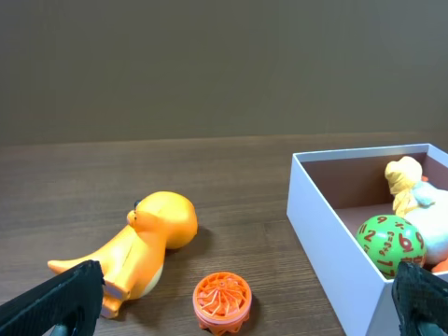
If the gripper is at the image centre, which way, right or left, must it move in the image to reach the box at (339, 194)?
A. left
B. right
=> B
With the camera's leftward direction counted as positive, is the sideways correction the gripper needs to line up with the white duck at (442, 214) positive or negative?
A. positive
B. negative
=> B
